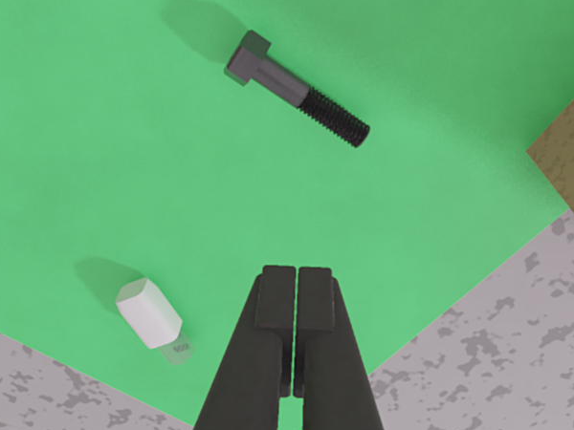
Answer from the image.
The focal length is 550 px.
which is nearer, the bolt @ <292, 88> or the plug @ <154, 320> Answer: Looking at the bolt @ <292, 88> and the plug @ <154, 320>, what sits nearer the lens is the bolt.
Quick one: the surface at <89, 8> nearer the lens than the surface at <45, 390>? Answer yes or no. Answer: yes
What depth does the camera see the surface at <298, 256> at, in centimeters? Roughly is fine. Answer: The camera is separated from the surface at <298, 256> by 24cm.
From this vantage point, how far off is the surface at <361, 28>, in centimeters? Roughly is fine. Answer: The surface at <361, 28> has a depth from the camera of 19cm.
